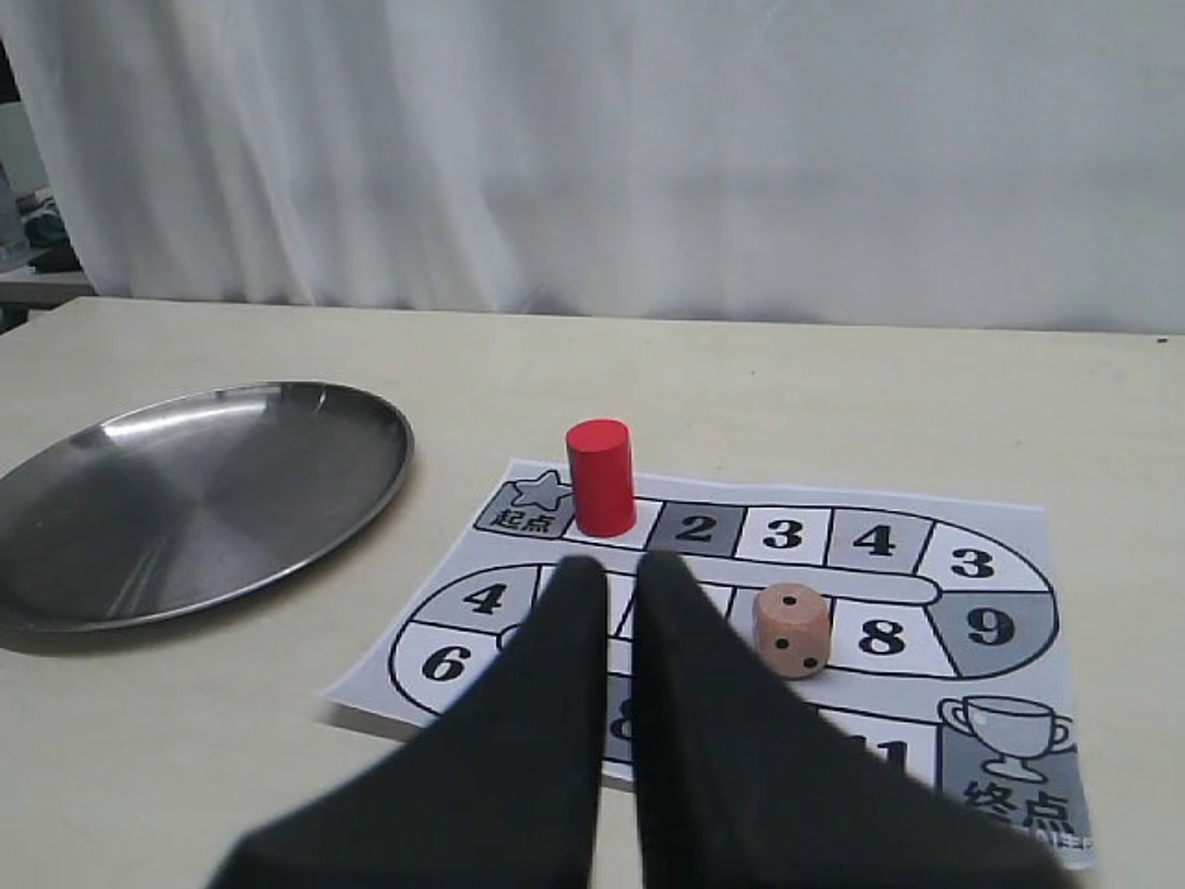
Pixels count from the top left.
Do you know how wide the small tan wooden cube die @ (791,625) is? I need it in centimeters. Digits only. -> 3.1
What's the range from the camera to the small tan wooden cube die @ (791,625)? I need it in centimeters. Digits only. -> 37.9
